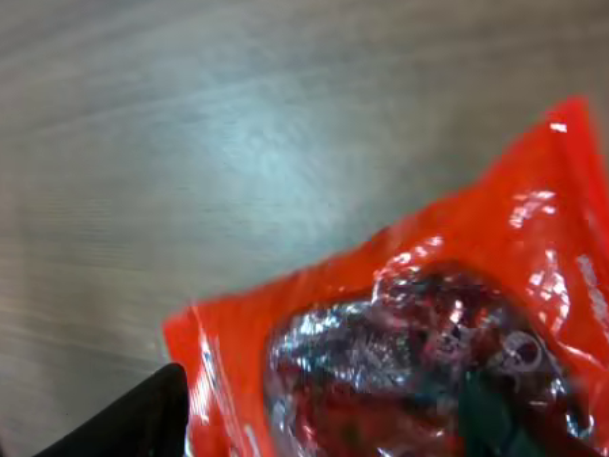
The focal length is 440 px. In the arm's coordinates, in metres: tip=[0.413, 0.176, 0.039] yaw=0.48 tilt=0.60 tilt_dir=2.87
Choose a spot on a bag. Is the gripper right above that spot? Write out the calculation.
Bag: at (437, 320)
Going straight down, the gripper lands at: (369, 350)
Error right in the image ≈ 0.018 m
Error up in the image ≈ 0.010 m
Image right, in the arm's axes = (cos(yaw), sin(yaw)) = (cos(0.48), sin(0.48)) = (0.887, 0.462)
Image up, in the arm's axes = (-sin(yaw), cos(yaw)) = (-0.462, 0.887)
Move = error right * image right + error up * image up = 0.018 * (0.887, 0.462) + 0.010 * (-0.462, 0.887) = (0.011, 0.017) m
Goal = tip + move = (0.413, 0.176) + (0.011, 0.017) = (0.424, 0.193) m
Distance to move = sqrt(0.011^2 + 0.017^2) = 0.02025 m
Lined up (within 0.02 m)? 0.02025 >= 0.02, so no
